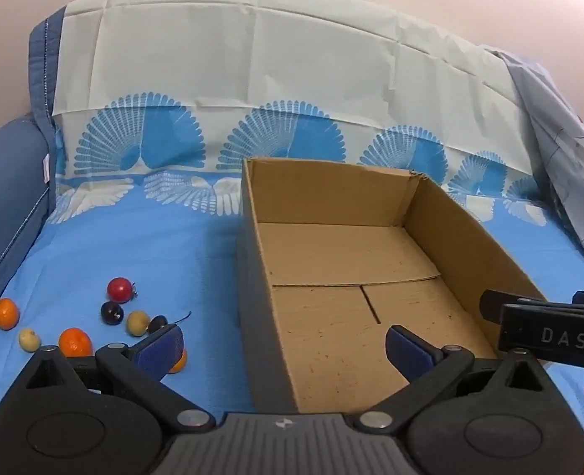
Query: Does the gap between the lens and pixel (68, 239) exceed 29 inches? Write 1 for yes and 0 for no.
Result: 0
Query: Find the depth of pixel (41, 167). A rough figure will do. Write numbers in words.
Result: seventeen inches
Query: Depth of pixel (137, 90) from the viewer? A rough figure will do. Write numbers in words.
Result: twenty inches
